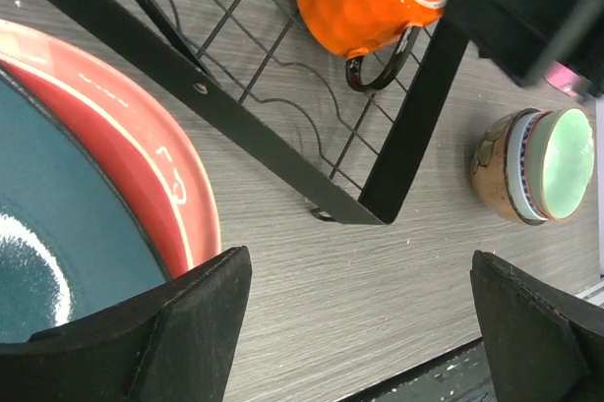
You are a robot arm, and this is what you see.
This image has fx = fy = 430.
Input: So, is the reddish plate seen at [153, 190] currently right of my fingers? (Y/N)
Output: N
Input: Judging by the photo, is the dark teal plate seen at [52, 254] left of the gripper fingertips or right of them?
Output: left
